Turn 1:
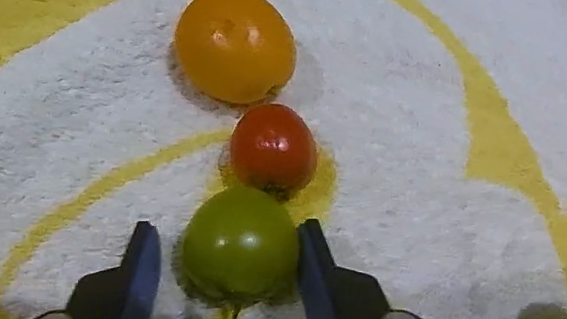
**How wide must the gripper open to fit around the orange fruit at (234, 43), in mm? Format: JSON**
{"value_mm": 41}

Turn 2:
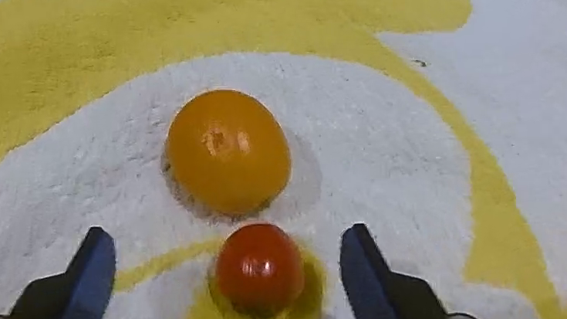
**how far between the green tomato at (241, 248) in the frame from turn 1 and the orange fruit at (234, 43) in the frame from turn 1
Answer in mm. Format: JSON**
{"value_mm": 65}

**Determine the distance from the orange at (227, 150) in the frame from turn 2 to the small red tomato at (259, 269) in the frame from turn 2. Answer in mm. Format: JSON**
{"value_mm": 37}

